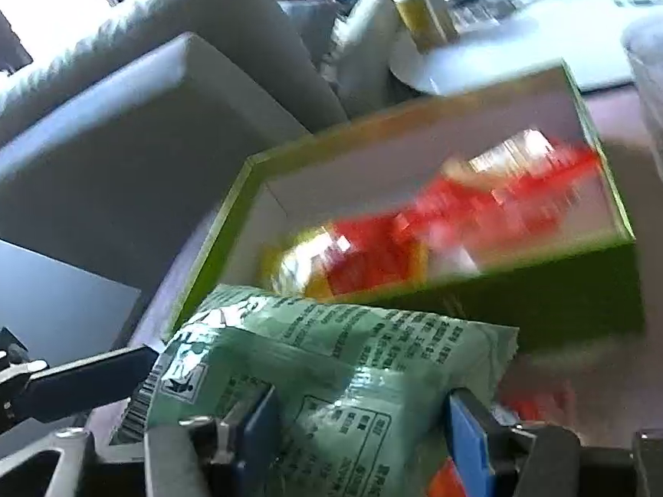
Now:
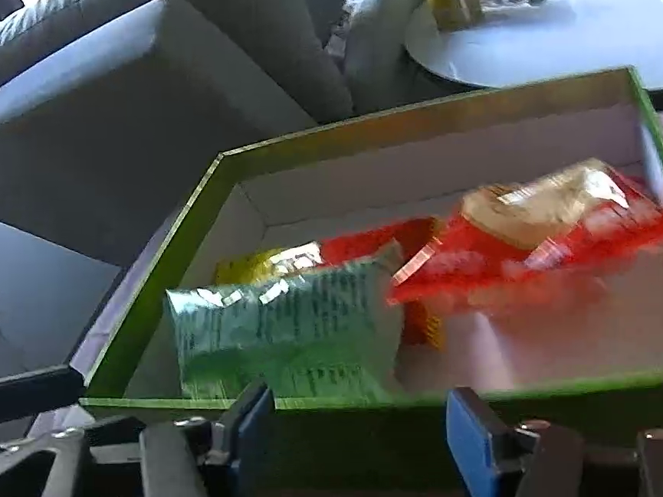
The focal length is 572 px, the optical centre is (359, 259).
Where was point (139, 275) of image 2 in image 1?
[185, 268]
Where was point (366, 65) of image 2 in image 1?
[357, 87]
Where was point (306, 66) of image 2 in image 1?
[306, 90]
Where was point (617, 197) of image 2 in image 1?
[548, 149]
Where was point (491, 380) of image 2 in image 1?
hidden
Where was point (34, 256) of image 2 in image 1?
[57, 288]
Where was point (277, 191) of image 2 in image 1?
[298, 186]
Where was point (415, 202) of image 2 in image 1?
[408, 184]
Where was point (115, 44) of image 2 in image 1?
[146, 78]
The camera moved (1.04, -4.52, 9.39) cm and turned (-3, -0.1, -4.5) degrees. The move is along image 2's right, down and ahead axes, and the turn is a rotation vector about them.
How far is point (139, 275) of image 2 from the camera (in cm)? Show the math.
Same point in image 1: (185, 268)
Lens distortion: too large to triangulate
Depth by eye ≈ 44.6 cm
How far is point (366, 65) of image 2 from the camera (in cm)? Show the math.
Same point in image 1: (357, 87)
Lens distortion: too large to triangulate
Depth by eye ≈ 77.6 cm
